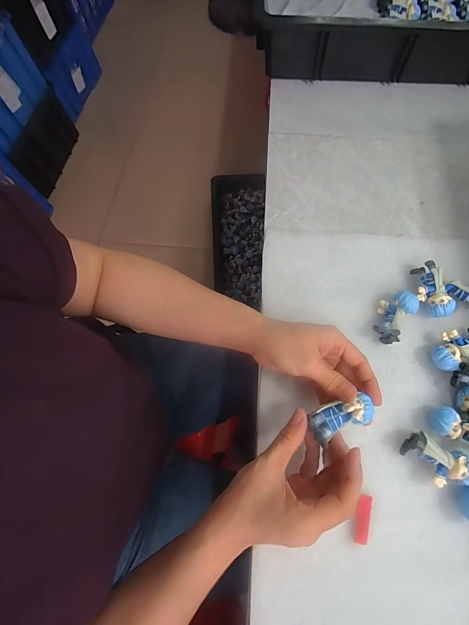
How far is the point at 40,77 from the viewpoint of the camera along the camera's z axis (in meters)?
1.182

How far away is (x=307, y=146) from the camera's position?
418mm

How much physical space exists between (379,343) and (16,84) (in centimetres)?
148.8

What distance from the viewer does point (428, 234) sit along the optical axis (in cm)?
36.2

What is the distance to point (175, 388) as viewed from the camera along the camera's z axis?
541mm

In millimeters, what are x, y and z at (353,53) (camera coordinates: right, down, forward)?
(177, -387, 399)

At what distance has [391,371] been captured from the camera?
1.059 ft

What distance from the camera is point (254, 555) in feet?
0.964

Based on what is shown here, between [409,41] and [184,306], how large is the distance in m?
0.479

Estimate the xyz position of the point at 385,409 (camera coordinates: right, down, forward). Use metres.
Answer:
(0.158, 0.096, 0.313)

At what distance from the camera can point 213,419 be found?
56.1cm

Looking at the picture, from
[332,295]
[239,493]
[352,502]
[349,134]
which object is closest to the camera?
[352,502]

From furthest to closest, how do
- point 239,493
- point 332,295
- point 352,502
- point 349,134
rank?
point 349,134 > point 332,295 > point 239,493 > point 352,502

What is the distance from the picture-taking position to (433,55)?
15.01 inches

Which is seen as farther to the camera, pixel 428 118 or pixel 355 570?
pixel 428 118

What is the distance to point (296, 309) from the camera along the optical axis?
344 millimetres

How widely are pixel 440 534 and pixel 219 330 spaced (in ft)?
0.902

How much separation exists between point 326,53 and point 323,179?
19.8 cm

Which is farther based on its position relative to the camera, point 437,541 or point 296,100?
point 296,100

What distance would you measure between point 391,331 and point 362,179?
222 mm

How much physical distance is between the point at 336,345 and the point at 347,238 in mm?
159

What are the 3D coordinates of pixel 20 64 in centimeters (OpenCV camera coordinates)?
(-73.2, -87.8, 109.5)

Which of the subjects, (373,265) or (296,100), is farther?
(296,100)
